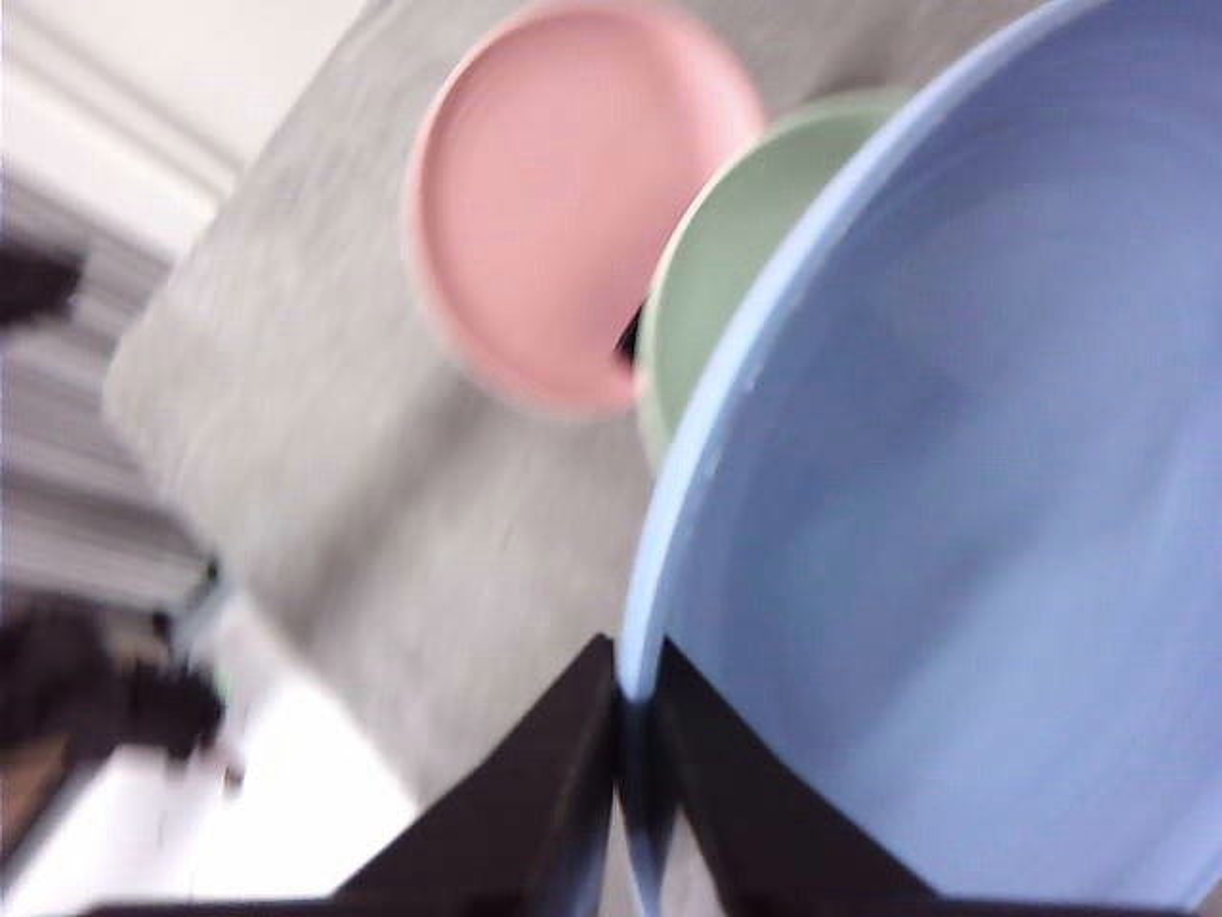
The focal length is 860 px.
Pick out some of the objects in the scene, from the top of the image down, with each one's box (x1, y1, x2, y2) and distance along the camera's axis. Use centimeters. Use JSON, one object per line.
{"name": "pink bowl", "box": [407, 0, 766, 413], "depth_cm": 45.3}
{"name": "green bowl", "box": [638, 88, 905, 468], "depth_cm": 32.9}

